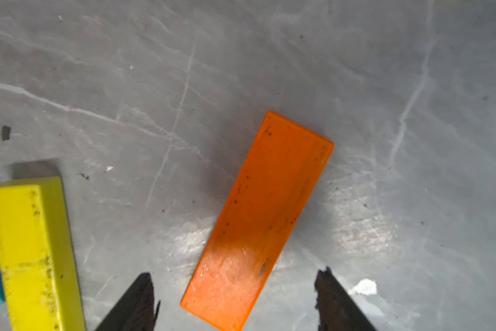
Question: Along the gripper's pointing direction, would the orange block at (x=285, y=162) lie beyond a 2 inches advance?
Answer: No

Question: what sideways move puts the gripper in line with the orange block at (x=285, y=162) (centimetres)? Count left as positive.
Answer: -1.8

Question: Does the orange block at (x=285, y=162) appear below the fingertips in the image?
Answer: No

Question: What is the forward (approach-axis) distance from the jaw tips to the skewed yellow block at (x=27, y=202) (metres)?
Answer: 0.038

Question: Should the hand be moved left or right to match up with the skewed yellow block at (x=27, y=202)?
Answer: left

